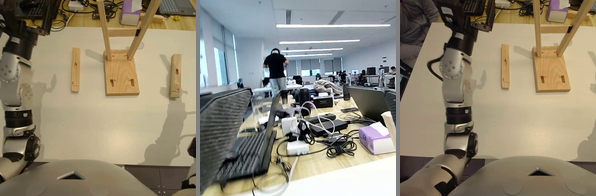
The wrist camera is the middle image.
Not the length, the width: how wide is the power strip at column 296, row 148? 3.5 in
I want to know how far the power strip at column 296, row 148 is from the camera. 22.6 in
